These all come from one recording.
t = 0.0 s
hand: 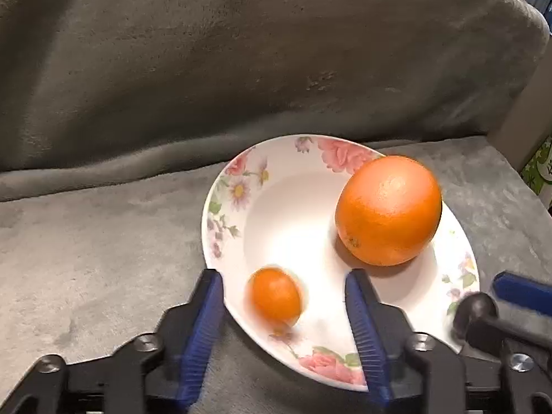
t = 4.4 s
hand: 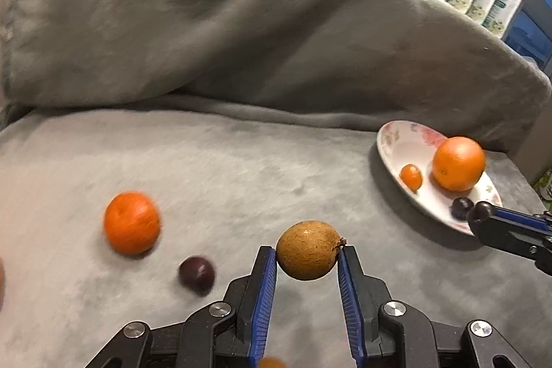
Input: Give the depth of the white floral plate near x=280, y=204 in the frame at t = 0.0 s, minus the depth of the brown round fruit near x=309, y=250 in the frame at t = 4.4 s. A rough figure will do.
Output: 0.10 metres.
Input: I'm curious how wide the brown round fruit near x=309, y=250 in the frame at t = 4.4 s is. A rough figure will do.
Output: ~0.03 metres.
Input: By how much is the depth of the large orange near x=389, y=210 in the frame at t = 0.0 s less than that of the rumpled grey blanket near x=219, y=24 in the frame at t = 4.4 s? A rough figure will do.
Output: 0.04 metres.
